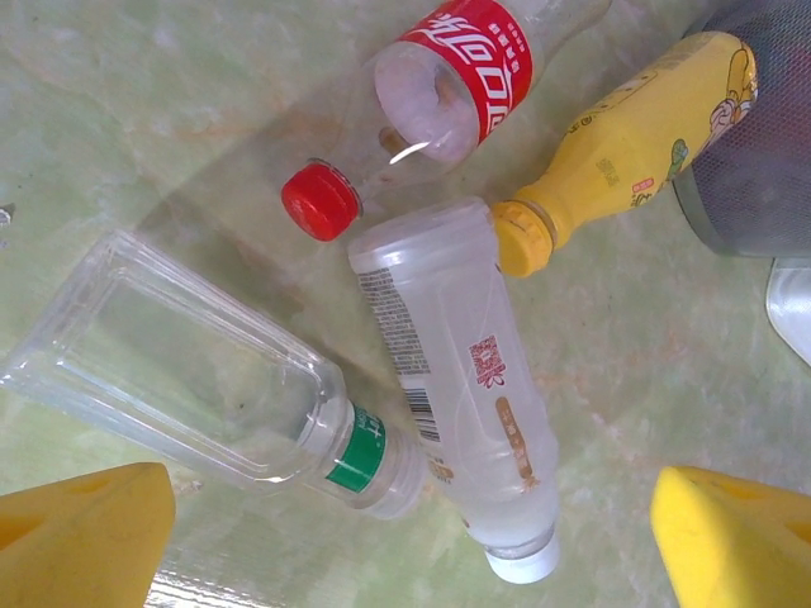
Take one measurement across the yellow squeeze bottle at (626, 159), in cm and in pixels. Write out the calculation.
True size ~ 6.2 cm
Edge pixels: (589, 109), (653, 195)
Size in pixels = sqrt((653 - 589)**2 + (195 - 109)**2) = 107 px
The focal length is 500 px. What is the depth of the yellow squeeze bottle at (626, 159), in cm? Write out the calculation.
Depth = focal length * true size / size in pixels = 500 * 6.2 / 107 = 29.0 cm
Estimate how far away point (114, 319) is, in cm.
15.0
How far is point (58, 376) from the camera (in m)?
0.144
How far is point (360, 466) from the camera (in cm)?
20.3
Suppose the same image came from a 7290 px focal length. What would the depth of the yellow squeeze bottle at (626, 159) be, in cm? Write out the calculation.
Depth = focal length * true size / size in pixels = 7290 * 6.2 / 107 = 422.4 cm
